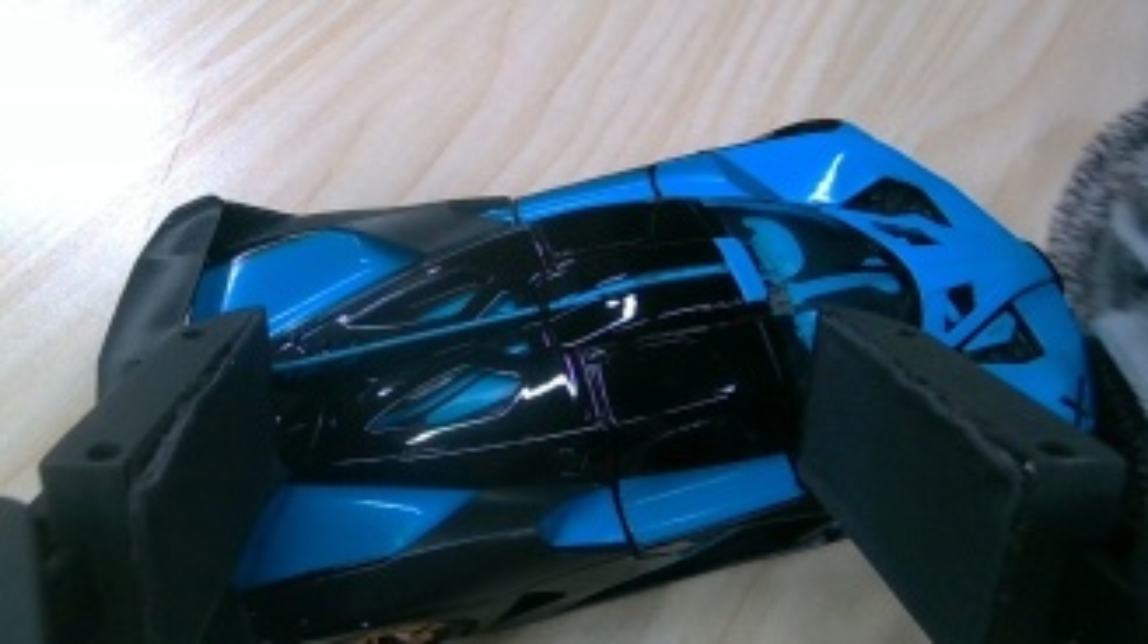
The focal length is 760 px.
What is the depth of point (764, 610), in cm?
11.5
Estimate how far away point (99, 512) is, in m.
0.06
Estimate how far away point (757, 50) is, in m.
0.19
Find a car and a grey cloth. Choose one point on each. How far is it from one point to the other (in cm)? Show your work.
Car: at (540, 348), depth ≈ 10.3 cm
Grey cloth: at (1121, 222), depth ≈ 9.8 cm
Gap in the image plane ≈ 7.7 cm
Depth gap = 10.3 - 9.8 = 0.5 cm
Straight-line distance = √(gap in the image plane² + depth gap²) = √(7.7² + 0.5²) = 7.7 cm
